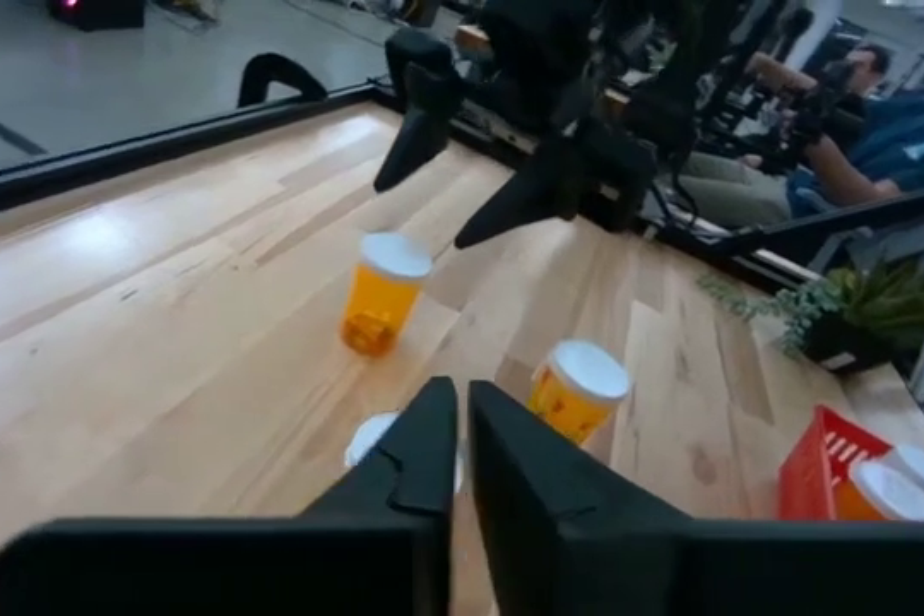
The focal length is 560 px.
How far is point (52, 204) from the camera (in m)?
0.37
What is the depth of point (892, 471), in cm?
31.7
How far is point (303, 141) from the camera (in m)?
0.60
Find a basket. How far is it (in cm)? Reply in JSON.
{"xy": [851, 444], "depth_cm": 36.8}
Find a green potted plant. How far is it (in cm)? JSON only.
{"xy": [859, 315], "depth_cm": 51.5}
